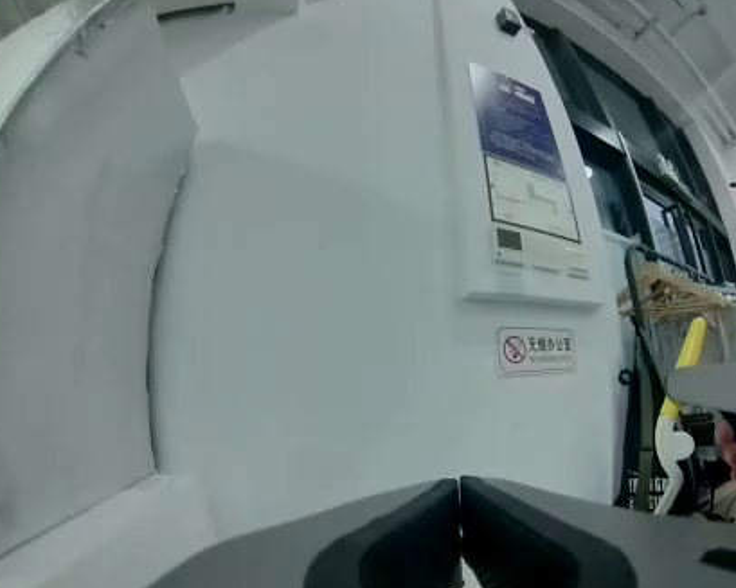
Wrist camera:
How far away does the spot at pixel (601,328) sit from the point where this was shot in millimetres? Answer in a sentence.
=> In camera coordinates, the spot at pixel (601,328) has a depth of 563 mm.
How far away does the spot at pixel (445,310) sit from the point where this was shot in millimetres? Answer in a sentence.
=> In camera coordinates, the spot at pixel (445,310) has a depth of 549 mm.
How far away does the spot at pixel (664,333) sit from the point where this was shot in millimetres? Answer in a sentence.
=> In camera coordinates, the spot at pixel (664,333) has a depth of 749 mm.
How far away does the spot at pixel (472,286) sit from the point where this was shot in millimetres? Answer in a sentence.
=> In camera coordinates, the spot at pixel (472,286) has a depth of 523 mm.
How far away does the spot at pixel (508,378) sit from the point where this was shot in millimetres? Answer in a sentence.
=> In camera coordinates, the spot at pixel (508,378) has a depth of 514 mm.
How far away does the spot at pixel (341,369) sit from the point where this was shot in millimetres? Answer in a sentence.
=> In camera coordinates, the spot at pixel (341,369) has a depth of 489 mm.
